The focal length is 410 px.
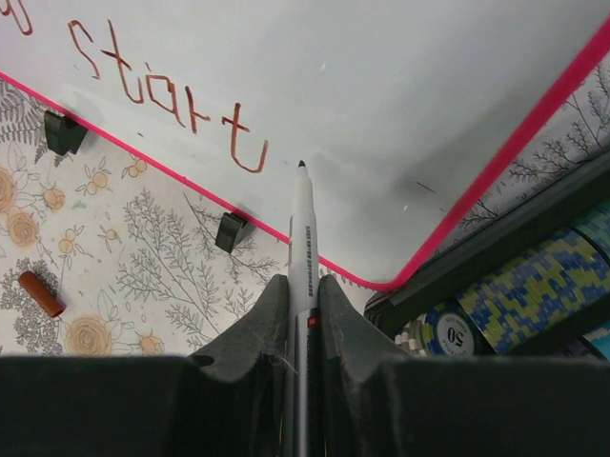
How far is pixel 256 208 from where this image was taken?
0.846ft

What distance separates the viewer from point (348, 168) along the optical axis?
192 millimetres

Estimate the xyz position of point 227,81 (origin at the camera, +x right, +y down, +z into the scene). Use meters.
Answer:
(-0.036, -0.068, 0.191)

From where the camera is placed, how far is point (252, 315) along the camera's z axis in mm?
104

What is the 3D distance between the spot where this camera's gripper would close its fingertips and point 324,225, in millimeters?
89

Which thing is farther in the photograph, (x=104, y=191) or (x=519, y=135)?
(x=104, y=191)

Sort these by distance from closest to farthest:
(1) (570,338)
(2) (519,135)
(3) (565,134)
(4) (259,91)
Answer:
(2) (519,135), (4) (259,91), (1) (570,338), (3) (565,134)

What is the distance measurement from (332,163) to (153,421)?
172 mm

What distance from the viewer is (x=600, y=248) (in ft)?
0.64

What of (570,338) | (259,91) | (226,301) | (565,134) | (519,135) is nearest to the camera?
(519,135)

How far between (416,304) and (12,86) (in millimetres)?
350

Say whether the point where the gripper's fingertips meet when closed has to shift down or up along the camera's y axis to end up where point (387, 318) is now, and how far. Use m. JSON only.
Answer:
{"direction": "down", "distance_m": 0.030}

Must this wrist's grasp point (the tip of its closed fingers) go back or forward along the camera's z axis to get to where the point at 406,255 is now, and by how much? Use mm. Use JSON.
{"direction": "forward", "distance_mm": 68}

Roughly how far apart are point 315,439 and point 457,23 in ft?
0.40

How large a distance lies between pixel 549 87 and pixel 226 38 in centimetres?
12.4

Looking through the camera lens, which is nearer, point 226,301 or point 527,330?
point 527,330

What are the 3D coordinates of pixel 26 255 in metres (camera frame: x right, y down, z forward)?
(-0.227, 0.022, 0.332)

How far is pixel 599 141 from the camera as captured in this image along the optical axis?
0.823ft

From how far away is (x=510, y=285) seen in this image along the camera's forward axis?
20.5cm

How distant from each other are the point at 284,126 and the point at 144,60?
8.3cm

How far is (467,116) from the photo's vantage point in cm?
14.4

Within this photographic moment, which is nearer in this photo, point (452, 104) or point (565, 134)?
point (452, 104)

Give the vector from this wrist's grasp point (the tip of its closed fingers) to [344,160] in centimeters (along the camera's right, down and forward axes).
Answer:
(1.9, -5.1, 4.1)

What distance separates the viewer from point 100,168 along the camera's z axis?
317mm

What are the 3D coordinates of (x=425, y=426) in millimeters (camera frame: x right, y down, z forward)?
(9, 15, 31)

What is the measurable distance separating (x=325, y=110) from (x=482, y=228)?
0.12m

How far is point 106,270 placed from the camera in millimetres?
319
